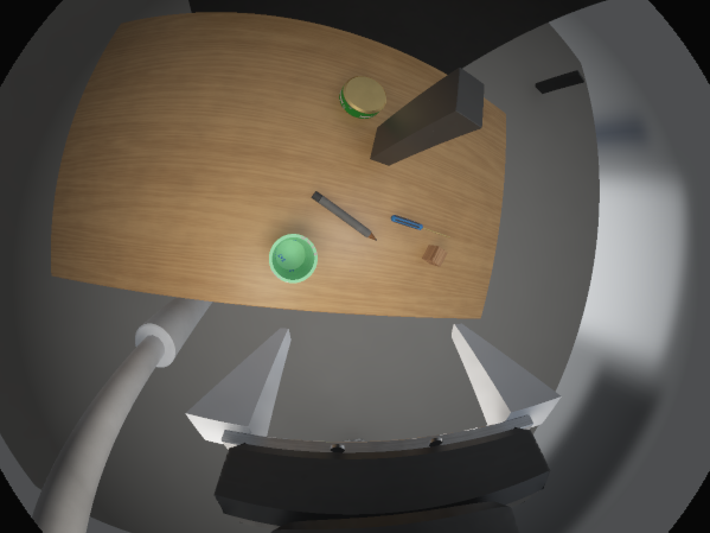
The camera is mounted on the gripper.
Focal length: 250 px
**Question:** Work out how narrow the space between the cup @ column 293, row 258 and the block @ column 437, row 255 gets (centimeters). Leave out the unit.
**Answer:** 23

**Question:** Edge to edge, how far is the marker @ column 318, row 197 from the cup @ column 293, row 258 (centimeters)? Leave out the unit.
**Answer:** 7

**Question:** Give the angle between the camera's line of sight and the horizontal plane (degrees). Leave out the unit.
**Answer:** 69

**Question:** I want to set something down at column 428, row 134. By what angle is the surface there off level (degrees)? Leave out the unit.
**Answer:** 90

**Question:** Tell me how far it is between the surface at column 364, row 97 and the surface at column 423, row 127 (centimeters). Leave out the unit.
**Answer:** 18

